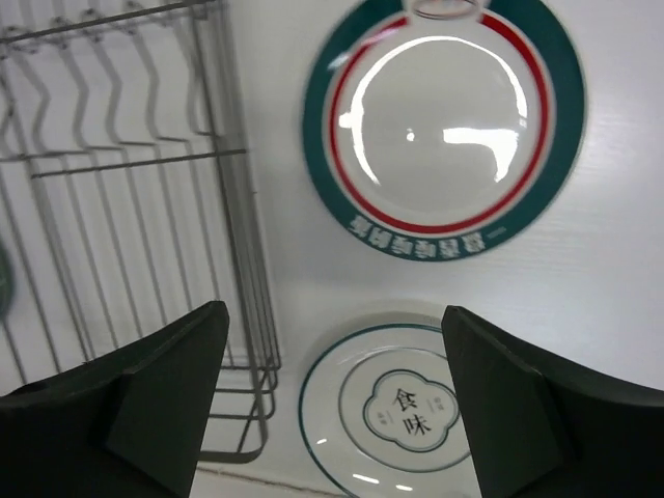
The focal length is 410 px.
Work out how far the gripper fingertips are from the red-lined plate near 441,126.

8 inches

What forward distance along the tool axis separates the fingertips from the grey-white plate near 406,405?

2 inches

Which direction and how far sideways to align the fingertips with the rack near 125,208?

Left by 8 inches

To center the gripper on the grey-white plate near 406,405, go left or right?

Right

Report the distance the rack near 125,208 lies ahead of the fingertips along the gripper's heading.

8 inches

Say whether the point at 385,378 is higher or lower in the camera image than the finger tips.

Lower

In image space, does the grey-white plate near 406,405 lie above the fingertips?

No

